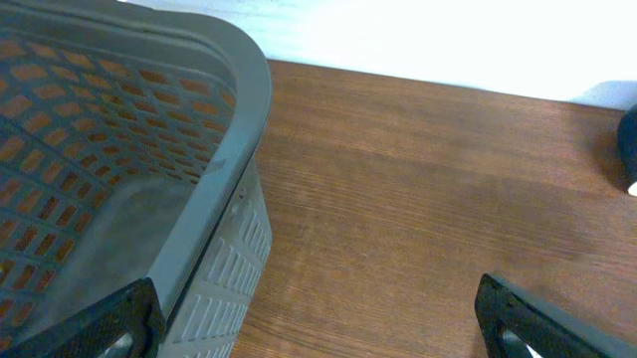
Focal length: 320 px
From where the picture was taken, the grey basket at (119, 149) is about 405 mm away.
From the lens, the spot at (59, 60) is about 273 mm away.
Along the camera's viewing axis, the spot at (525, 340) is 74 mm out.
